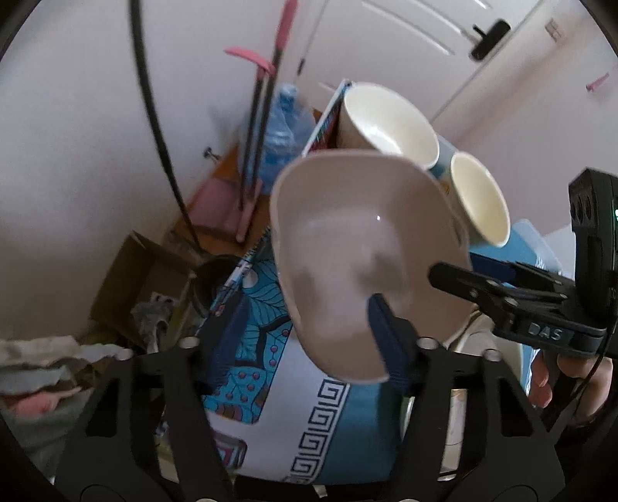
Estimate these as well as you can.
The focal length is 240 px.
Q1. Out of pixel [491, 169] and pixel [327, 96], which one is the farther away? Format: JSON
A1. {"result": "pixel [327, 96]"}

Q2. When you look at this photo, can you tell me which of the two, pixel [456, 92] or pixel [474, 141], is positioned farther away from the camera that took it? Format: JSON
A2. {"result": "pixel [474, 141]"}

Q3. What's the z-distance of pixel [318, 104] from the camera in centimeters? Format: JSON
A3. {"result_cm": 130.2}

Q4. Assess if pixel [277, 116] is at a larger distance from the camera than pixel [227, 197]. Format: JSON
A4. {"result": false}

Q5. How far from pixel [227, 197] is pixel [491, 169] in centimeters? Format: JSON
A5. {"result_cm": 121.4}

